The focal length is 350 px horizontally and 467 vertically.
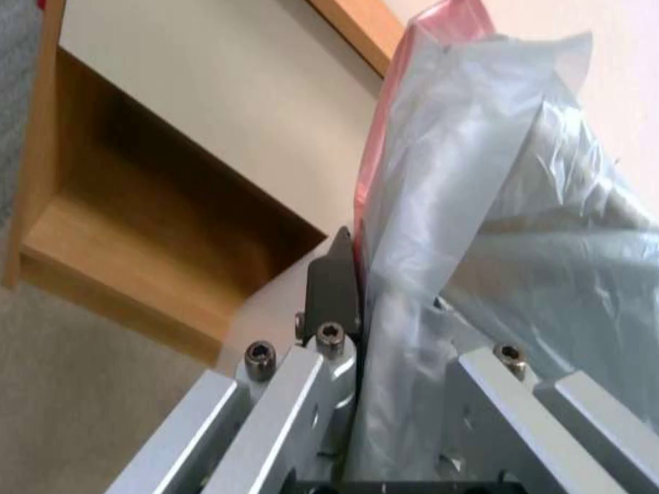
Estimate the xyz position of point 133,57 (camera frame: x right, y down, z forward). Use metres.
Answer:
(-0.171, -0.124, 0.304)

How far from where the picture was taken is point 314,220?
15.94 inches

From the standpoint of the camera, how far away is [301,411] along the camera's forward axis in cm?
7.4

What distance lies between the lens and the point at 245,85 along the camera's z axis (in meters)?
0.32

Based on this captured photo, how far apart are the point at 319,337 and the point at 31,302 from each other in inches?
19.97

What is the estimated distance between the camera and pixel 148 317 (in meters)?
0.49

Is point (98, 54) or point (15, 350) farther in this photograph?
point (15, 350)

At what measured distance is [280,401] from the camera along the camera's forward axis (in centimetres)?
7.5

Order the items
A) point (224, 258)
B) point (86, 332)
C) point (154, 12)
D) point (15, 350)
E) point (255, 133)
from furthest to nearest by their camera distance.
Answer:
point (224, 258) → point (86, 332) → point (15, 350) → point (255, 133) → point (154, 12)

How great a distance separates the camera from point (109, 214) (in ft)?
1.61

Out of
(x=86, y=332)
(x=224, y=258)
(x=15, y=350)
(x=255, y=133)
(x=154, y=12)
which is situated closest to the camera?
(x=154, y=12)

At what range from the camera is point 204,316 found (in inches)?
20.01

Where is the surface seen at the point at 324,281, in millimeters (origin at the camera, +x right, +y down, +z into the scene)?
(-2, 9, 117)

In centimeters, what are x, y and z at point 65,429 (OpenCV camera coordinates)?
(-30.2, 15.7, 39.9)

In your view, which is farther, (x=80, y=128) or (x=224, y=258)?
(x=224, y=258)

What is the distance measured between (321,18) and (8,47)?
2.155 feet

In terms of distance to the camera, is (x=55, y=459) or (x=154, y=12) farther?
(x=55, y=459)

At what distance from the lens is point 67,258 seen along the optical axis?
16.75 inches

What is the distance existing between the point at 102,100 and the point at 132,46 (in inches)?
10.06

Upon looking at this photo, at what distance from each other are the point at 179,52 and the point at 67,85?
14.7 cm

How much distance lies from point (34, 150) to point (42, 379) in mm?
204

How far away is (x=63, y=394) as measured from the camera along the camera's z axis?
41.4 cm
